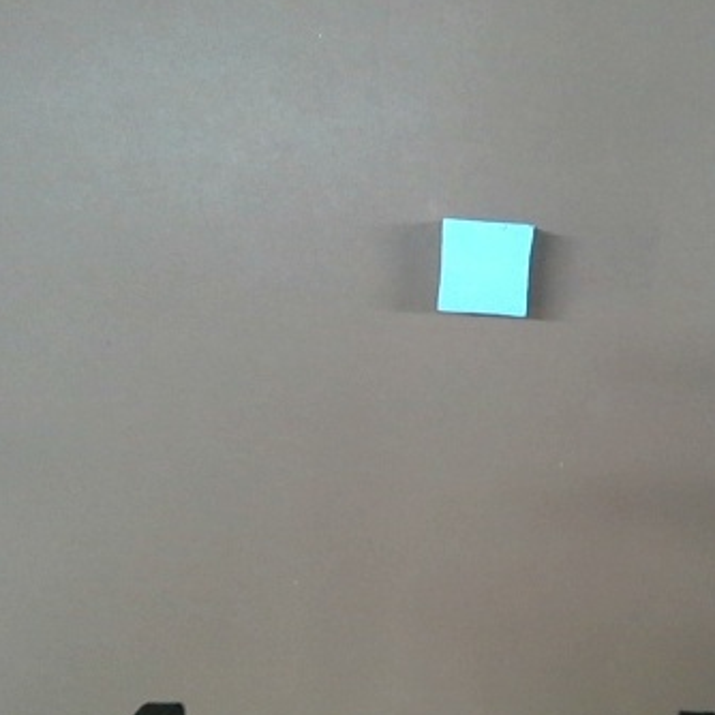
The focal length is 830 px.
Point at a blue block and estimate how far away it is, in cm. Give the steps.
Position in the image: (484, 255)
Edges: (482, 314), (488, 222)
Apparent span = sqrt((488 - 482)^2 + (314 - 222)^2) = 92 px
Real span ≈ 5.8 cm
Depth = focal length * real span / apparent span = 830 * 5.8 / 92 = 52.3 cm
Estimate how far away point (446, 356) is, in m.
0.61
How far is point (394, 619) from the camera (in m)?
0.67
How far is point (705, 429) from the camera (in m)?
0.62
